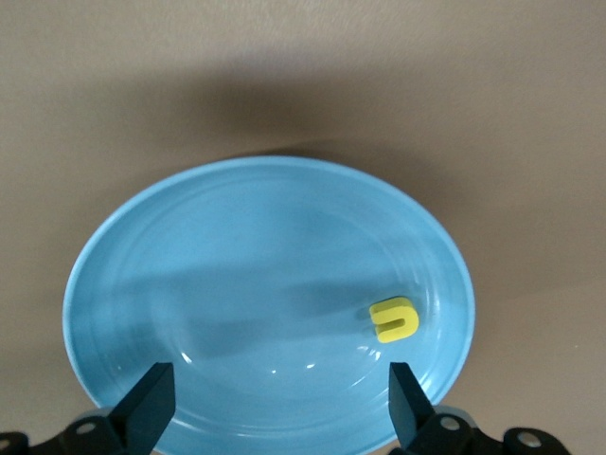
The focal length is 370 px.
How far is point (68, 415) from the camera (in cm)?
22.5
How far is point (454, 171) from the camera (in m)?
0.174
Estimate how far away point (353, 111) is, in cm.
15.9
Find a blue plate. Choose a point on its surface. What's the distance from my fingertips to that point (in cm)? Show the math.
Where the fingertips would meet: at (283, 370), depth ≈ 16.4 cm
Blue plate: at (236, 265), depth ≈ 18.4 cm
Forward = object depth - fingertip depth = 18.4 - 16.4 = 2.0 cm
Right of the fingertips ≈ -2.5 cm
Down from the fingertips ≈ -4.5 cm
Straight-line distance = √(forward² + right² + down²) = √(2.0² + (-2.5)² + (-4.5)²) = 5.5 cm
